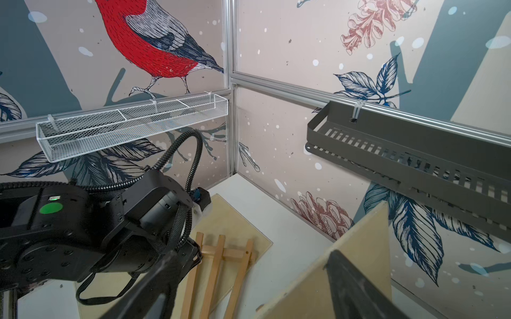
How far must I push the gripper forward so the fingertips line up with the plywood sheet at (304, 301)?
Approximately 5.0 cm.
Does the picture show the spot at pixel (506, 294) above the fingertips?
No.
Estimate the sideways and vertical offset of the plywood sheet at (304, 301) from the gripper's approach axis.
Right: 5.5 cm and down: 13.7 cm.
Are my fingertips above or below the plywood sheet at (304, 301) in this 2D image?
Above.
